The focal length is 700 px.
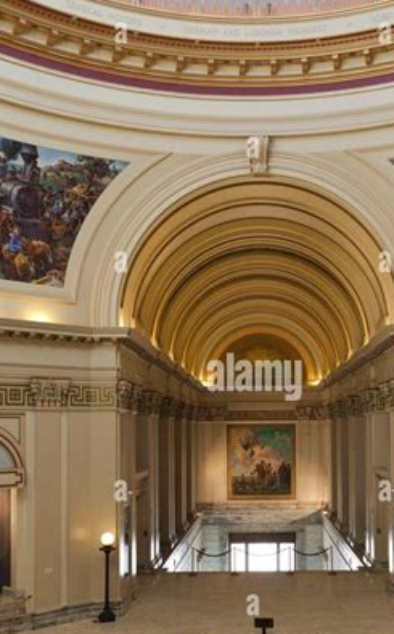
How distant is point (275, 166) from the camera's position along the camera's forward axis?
1713cm

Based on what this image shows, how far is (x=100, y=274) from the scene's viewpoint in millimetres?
16429

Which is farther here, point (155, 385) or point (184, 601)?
point (155, 385)

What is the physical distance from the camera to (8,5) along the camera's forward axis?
14869 mm

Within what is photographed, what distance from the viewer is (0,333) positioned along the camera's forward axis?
14.6 m

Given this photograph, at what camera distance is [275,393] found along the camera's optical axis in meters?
34.5

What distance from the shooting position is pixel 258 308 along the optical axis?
3595 cm

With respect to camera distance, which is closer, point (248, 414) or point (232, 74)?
point (232, 74)

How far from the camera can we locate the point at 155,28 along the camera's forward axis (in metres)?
16.4

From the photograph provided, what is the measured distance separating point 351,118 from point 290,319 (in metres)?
20.0

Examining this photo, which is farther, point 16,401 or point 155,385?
point 155,385

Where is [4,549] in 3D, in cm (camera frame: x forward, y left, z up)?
(1448, 402, -484)

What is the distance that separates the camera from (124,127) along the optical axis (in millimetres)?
16530

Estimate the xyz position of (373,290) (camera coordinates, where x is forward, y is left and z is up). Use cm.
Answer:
(1922, -484, 71)

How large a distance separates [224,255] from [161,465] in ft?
26.0

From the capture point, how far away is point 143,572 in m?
18.5

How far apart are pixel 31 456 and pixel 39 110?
718 cm

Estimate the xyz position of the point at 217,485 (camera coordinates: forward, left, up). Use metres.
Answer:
(33.27, -0.99, -8.11)

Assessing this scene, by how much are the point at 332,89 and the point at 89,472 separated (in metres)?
10.2

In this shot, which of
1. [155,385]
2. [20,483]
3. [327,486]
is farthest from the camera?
[327,486]

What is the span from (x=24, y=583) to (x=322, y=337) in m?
21.2

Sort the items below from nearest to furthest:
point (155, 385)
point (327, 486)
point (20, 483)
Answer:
point (20, 483), point (155, 385), point (327, 486)

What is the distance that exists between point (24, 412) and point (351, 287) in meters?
11.2
